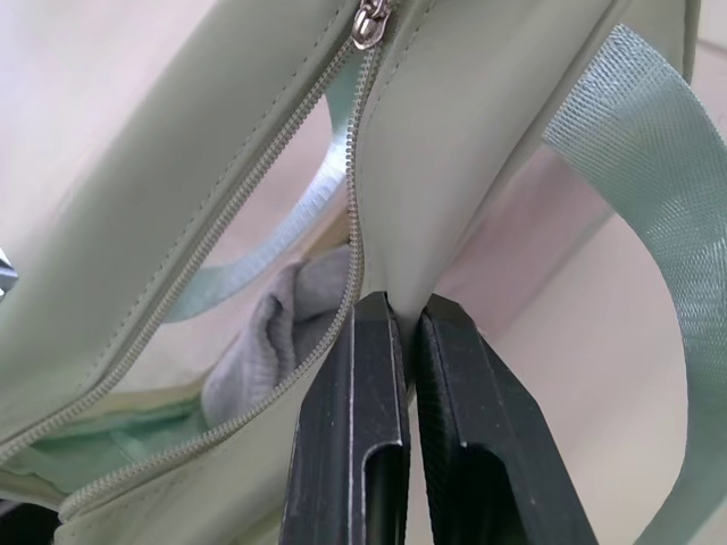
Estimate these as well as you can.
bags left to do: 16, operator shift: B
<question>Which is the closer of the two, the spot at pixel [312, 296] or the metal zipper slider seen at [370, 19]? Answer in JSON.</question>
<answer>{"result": "metal zipper slider seen at [370, 19]"}</answer>
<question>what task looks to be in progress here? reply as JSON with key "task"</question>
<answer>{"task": "handling an open zippered bag, gripping its material beside the zipper"}</answer>
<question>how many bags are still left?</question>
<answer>16 bags</answer>
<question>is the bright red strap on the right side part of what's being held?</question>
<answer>The strap on the right is light green, not red, and the jaws are pinching the bag material rather than the strap.</answer>
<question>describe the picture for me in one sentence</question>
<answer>Black gripper jaws pinch the material of a pale green bag whose zipper is open, showing grey cloth inside, with a shiny light green strap on the right.</answer>
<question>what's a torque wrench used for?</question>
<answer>It tightens bolts or nuts to a set torque.</answer>
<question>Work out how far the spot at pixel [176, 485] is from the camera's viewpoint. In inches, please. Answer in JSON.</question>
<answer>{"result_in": 4.4}</answer>
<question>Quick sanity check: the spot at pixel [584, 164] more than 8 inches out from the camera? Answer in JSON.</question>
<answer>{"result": false}</answer>
